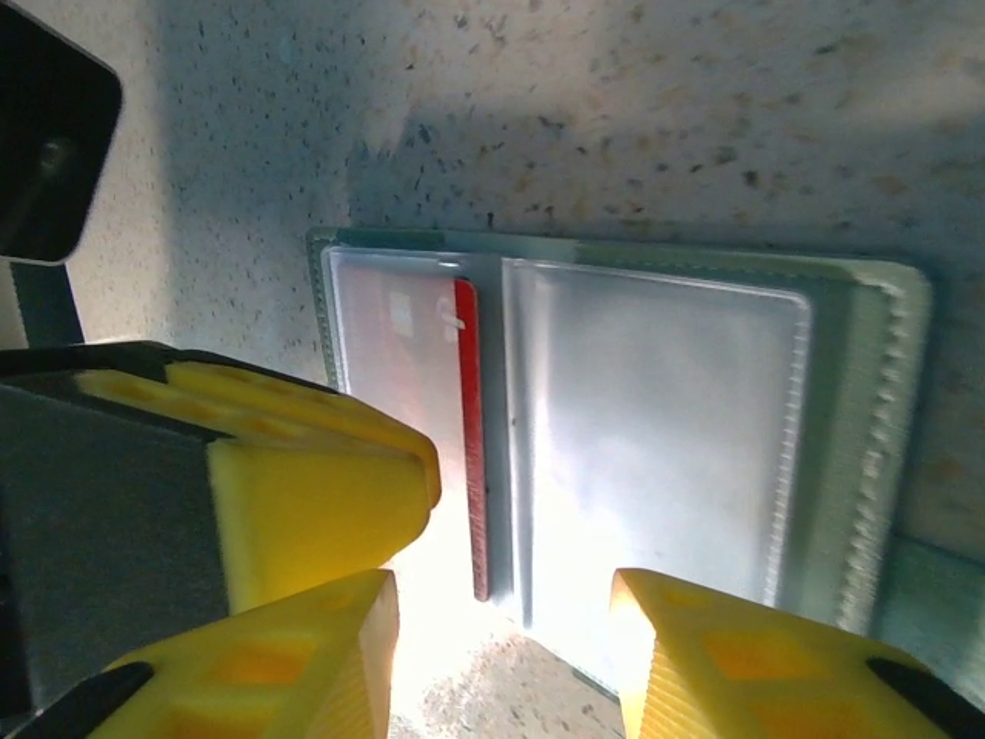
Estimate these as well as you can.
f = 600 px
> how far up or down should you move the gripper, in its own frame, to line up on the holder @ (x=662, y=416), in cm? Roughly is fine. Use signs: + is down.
-2
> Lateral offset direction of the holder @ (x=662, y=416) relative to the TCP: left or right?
right
